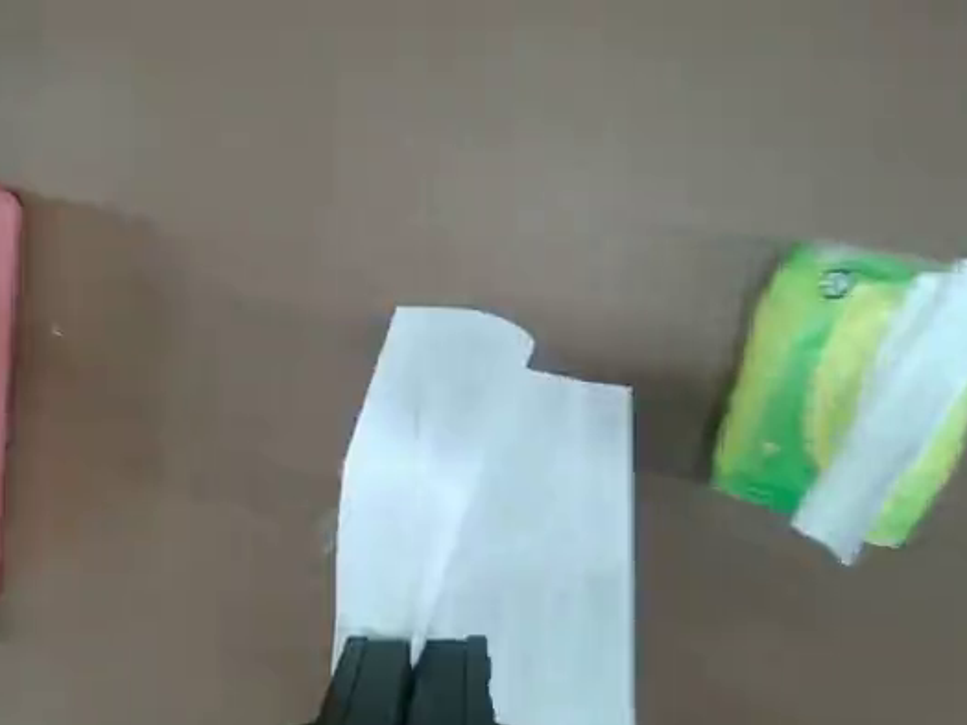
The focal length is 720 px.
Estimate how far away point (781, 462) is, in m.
0.347
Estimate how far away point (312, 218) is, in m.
0.428
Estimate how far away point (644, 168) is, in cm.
38.6
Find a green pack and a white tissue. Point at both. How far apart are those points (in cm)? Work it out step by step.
Green pack: pixel (831, 299), depth ≈ 32.8 cm
White tissue: pixel (958, 314), depth ≈ 30.1 cm
Difference in the image plane ≈ 4.3 cm
Depth difference = 32.8 − 30.1 = 2.7 cm
Distance = √(difference in the image plane² + depth difference²) = √(4.3² + 2.7²) = 5.1 cm
